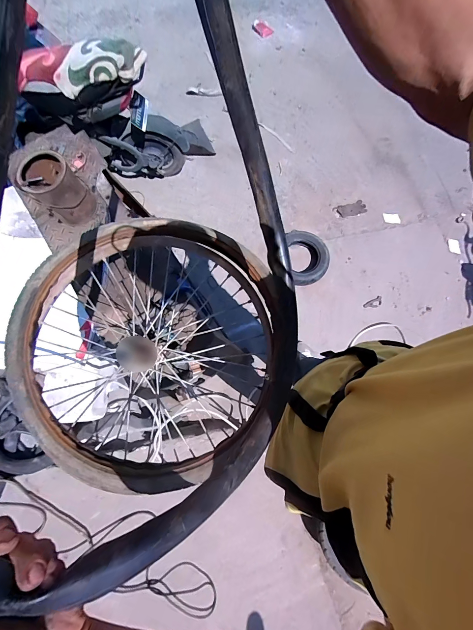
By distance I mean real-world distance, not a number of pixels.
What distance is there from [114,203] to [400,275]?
149.5 cm

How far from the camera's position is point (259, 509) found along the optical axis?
1.206 m

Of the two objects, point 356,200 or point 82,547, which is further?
point 356,200

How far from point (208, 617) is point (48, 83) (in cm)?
208.0

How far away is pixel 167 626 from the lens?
89.3cm

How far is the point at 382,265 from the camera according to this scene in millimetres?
1593

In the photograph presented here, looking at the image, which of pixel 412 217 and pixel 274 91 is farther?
pixel 274 91

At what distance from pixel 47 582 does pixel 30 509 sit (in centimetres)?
108.3

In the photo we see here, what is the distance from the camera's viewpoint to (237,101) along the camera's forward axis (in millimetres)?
319

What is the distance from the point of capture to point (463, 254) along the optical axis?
62.34 inches

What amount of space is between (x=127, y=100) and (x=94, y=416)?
4.347ft

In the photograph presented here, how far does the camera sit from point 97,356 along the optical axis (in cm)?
106.1

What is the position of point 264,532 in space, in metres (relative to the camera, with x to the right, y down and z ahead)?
(0.120, 0.922, 1.168)

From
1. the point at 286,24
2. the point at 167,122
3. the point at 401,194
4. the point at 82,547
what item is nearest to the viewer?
the point at 82,547

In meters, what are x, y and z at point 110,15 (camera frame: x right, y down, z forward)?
(-0.858, -2.039, 1.876)

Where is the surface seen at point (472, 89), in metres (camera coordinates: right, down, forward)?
(0.204, -0.195, 0.239)

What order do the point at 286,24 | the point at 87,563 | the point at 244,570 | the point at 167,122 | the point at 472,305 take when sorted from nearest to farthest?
the point at 87,563, the point at 244,570, the point at 167,122, the point at 472,305, the point at 286,24

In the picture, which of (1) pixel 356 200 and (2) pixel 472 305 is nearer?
(2) pixel 472 305

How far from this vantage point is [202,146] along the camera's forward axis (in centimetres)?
170.6

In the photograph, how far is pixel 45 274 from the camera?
55.1cm

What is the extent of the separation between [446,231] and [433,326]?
0.619 meters

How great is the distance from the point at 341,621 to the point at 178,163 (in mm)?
2261

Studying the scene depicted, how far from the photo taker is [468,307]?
59.19 inches
